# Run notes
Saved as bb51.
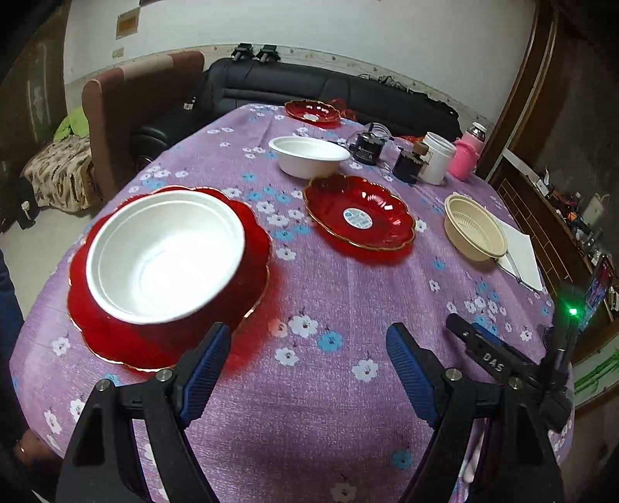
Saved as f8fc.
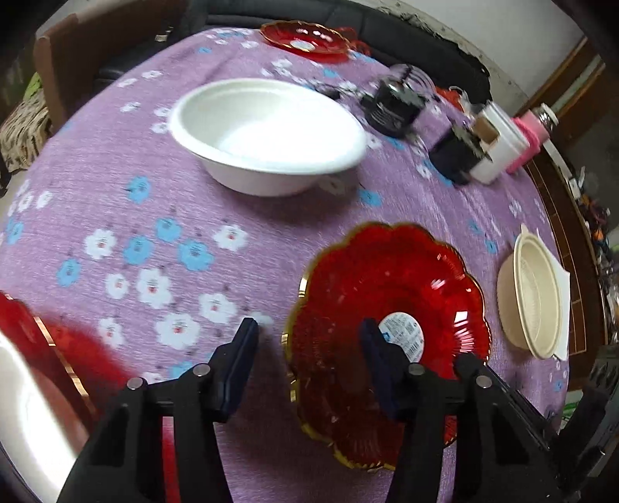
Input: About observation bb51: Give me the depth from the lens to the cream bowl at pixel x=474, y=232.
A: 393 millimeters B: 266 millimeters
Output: A
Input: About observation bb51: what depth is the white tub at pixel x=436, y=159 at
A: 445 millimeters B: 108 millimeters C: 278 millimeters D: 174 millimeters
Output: A
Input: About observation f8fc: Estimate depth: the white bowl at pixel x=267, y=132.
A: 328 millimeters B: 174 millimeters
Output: B
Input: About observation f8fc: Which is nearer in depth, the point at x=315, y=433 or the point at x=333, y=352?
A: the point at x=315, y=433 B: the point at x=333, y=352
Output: A
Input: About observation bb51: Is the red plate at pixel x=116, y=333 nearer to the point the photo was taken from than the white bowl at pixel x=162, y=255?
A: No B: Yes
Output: B
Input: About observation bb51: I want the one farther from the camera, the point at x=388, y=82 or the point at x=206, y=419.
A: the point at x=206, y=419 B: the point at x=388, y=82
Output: B
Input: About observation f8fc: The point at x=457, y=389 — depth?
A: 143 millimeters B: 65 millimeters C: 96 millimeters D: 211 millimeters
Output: B
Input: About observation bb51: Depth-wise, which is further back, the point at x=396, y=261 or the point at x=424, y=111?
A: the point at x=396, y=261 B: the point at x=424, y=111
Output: B
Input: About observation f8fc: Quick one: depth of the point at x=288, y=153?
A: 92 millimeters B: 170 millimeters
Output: B
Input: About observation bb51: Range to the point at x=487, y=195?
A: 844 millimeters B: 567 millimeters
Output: B
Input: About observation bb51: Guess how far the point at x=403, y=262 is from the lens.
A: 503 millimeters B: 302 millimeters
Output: B
